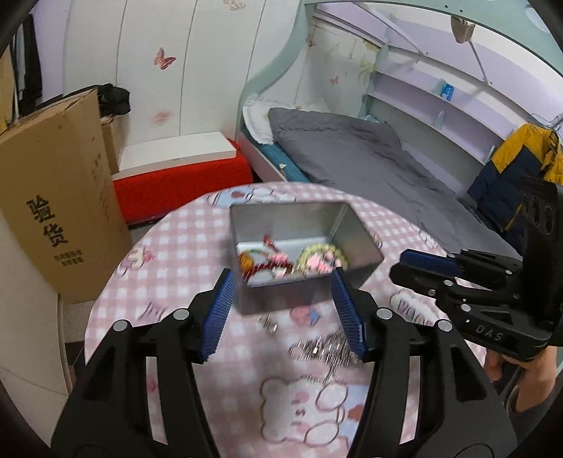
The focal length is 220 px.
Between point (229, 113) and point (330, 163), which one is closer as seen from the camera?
point (330, 163)

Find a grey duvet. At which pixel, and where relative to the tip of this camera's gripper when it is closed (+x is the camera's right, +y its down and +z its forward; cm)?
(369,158), offset (47.5, -35.2, 96.2)

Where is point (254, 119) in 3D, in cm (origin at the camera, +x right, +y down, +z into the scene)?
(-16.5, -57.3, 119.4)

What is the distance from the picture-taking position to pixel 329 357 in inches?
6.91

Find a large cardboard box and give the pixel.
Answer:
(59, 197)

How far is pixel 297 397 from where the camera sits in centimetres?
14.2

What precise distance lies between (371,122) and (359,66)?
522 millimetres

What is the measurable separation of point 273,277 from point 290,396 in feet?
0.412

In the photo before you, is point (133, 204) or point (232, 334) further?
point (133, 204)

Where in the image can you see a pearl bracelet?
(322, 259)

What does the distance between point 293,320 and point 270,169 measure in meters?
0.934

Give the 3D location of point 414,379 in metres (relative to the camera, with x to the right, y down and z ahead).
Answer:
(0.146, 0.180, 0.156)

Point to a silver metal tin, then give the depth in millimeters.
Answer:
(302, 292), 187 millimeters

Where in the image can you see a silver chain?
(324, 346)

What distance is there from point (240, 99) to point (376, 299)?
134.3 cm

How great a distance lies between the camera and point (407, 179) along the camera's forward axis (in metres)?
1.008

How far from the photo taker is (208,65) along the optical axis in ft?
3.145

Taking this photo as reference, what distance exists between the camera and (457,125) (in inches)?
41.85

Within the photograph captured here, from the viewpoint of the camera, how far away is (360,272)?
0.195 meters

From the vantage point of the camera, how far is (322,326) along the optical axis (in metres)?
0.202

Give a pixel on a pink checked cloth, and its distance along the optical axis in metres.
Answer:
[175, 246], 0.236 metres

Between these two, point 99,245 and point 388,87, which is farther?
point 388,87

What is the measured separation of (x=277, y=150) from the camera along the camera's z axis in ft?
3.624
